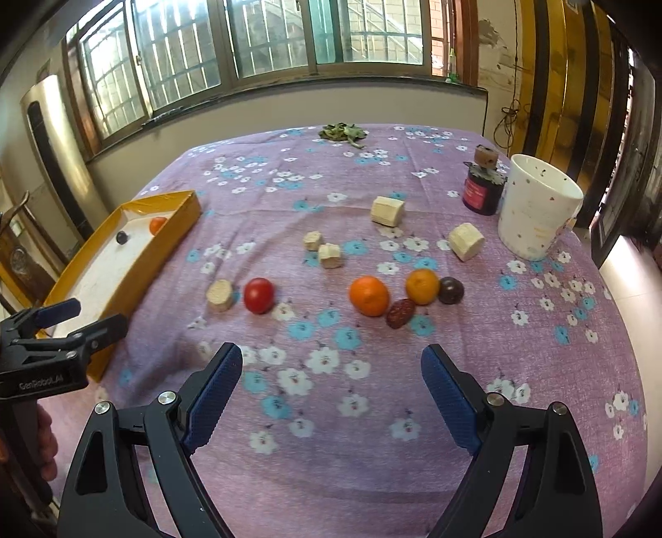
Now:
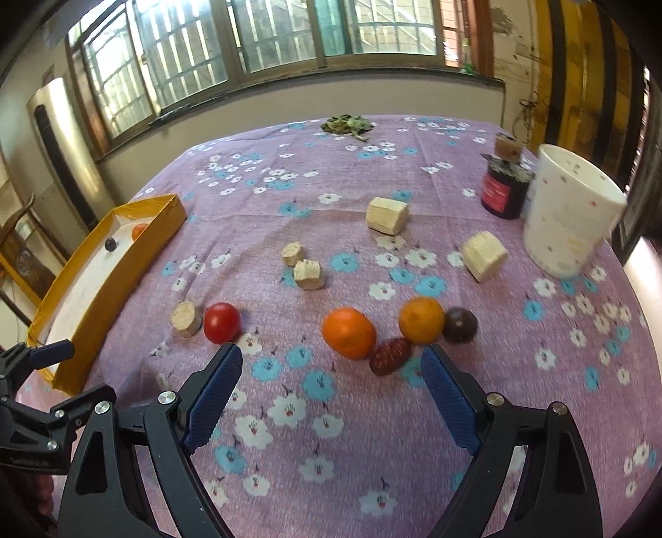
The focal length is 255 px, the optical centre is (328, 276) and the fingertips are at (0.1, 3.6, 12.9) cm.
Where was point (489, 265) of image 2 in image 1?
[470, 247]
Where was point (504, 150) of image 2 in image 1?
[482, 159]
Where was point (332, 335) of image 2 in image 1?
[358, 297]
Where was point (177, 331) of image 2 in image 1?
[213, 306]
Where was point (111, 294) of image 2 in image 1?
[136, 281]
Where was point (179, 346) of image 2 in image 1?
[215, 319]
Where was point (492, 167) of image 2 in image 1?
[472, 172]
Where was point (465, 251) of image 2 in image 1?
[451, 238]
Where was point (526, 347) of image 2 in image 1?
[503, 308]
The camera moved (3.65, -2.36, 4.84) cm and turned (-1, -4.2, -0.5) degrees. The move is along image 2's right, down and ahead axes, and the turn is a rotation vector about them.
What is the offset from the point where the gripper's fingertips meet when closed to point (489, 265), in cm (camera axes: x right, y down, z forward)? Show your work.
Same point in image 1: (470, 247)
Lens distortion: too large to triangulate
Depth by eye ≈ 16.9 cm
Right of the camera ≈ 12.4 cm
Down from the camera ≈ -0.9 cm
From the fingertips = (right, down, depth) - fingertips = (12.4, -0.9, 16.9) - (0.1, 3.6, 12.9) = (12.3, -4.5, 4.0) cm
Between the fingers? no
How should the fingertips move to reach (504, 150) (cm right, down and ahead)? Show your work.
Same point in image 1: (482, 159)
Lens distortion: too large to triangulate
Depth by eye ≈ 19.2 cm
Right of the camera ≈ 18.1 cm
Down from the camera ≈ -12.9 cm
From the fingertips = (right, down, depth) - fingertips = (18.1, -12.9, 19.2) - (0.1, 3.6, 12.9) = (18.0, -16.5, 6.3) cm
Between the fingers? no
